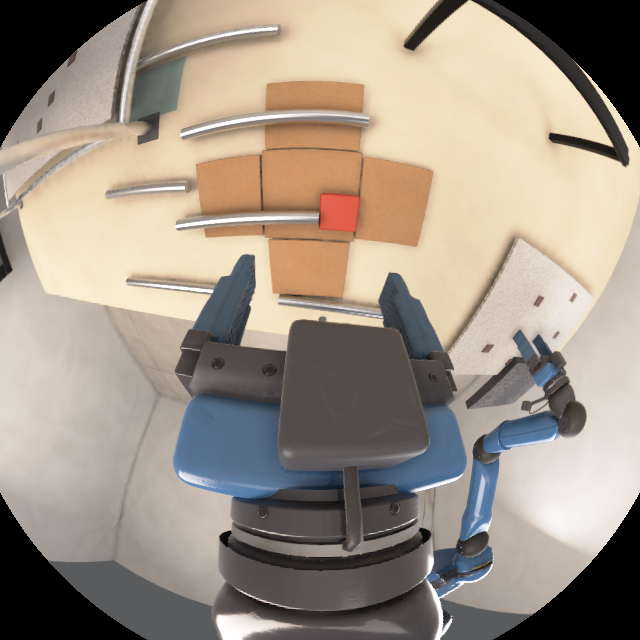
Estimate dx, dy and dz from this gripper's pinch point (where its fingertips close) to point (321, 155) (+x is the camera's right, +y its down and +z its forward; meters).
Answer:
(0.001, -0.161, 0.050)

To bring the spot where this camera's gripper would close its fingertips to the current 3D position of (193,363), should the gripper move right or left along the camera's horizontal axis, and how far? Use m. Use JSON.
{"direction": "left", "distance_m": 0.051}

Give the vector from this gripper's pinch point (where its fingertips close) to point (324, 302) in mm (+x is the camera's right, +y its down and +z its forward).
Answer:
(6, 3, 182)

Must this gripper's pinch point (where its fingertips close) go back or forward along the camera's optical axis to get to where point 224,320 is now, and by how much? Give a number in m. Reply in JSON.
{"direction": "back", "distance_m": 0.061}

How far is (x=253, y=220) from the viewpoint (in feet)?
0.793

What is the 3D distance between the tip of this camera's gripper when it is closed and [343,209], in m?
0.135

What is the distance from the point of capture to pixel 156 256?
0.294 metres

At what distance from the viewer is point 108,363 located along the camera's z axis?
1413 millimetres

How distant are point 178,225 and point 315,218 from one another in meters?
0.191

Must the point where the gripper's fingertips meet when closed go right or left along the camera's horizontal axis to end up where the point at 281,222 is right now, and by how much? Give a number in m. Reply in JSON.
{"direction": "left", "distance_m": 0.048}

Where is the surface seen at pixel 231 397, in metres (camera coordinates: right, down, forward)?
(-0.027, 0.024, 0.061)

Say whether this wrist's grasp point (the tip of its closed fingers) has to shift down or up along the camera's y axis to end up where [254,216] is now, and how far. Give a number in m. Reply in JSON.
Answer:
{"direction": "up", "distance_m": 0.096}

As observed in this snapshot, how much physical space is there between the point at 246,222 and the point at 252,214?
0.013 meters

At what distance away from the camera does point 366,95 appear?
0.494 ft

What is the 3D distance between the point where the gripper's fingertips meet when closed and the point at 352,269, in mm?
167

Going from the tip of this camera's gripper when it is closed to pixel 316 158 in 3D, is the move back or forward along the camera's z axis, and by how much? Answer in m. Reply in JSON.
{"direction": "forward", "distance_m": 0.052}

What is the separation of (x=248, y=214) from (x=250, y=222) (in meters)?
0.011

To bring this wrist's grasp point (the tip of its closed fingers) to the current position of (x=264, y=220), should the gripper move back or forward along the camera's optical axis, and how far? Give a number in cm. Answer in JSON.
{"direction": "forward", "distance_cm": 8.7}

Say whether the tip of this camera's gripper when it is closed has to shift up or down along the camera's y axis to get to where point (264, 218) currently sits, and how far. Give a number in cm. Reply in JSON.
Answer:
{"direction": "up", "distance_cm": 9.3}

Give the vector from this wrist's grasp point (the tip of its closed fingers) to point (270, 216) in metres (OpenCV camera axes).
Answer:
(-0.060, -0.095, 0.084)
